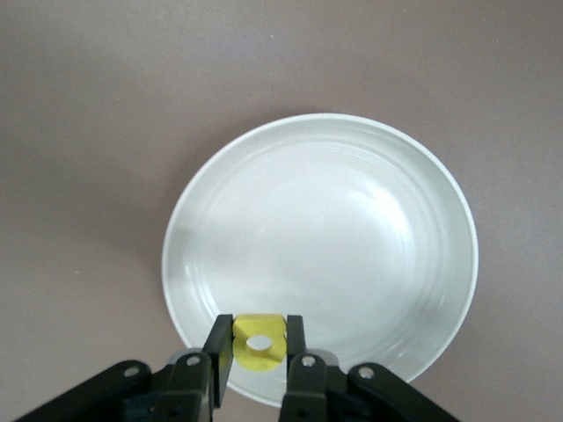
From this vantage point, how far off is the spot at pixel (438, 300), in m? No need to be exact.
0.23
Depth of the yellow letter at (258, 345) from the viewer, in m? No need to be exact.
0.14
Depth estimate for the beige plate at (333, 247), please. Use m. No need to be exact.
0.23
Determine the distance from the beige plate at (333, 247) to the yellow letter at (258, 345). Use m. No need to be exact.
0.10
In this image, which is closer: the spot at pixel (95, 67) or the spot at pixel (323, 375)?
spot at pixel (323, 375)
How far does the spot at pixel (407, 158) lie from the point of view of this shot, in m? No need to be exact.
0.21
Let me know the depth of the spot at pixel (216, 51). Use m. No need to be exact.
0.21
